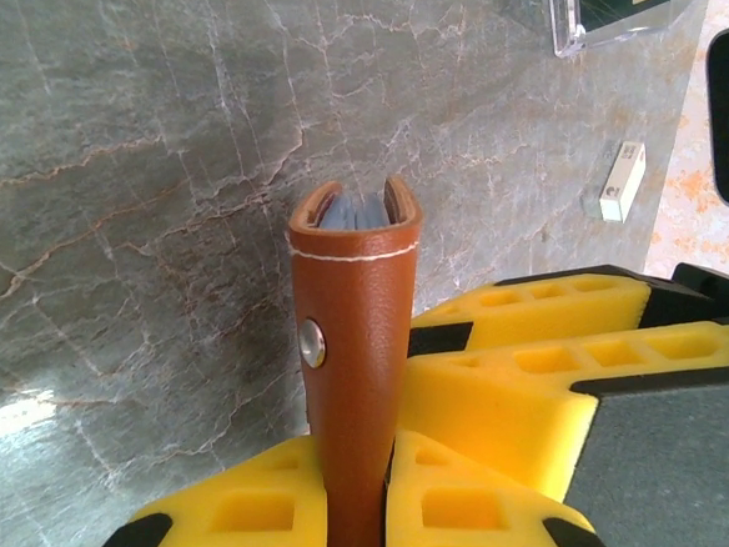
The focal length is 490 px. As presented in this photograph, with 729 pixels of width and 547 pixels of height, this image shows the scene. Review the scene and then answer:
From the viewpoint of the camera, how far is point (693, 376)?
3.12 inches

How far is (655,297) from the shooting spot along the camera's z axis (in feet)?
0.398

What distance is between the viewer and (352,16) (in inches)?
5.50

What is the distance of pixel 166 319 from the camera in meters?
0.116

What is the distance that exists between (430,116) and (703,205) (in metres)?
0.530

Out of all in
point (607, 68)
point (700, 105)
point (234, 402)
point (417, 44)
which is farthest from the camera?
point (700, 105)

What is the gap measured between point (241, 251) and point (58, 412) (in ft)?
0.181

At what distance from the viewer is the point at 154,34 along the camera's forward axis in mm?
99

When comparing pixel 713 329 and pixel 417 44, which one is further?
pixel 417 44

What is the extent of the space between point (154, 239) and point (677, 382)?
104 mm

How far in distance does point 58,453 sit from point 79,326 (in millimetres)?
29

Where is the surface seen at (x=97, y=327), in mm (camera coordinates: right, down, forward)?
(-57, 12, 103)

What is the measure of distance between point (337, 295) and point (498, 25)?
185 mm

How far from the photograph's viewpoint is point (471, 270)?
234 millimetres

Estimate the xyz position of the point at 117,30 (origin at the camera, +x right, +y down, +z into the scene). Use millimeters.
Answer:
(-48, -47, 93)

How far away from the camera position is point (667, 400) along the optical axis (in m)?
0.076

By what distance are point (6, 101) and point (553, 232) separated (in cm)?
29.1

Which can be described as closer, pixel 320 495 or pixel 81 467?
pixel 320 495

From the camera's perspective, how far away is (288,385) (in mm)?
155

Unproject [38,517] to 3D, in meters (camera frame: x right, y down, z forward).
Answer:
(-0.071, 0.053, 0.102)

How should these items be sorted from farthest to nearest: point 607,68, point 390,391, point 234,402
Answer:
1. point 607,68
2. point 234,402
3. point 390,391

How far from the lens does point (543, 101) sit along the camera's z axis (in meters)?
0.254

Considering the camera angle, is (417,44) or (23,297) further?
(417,44)
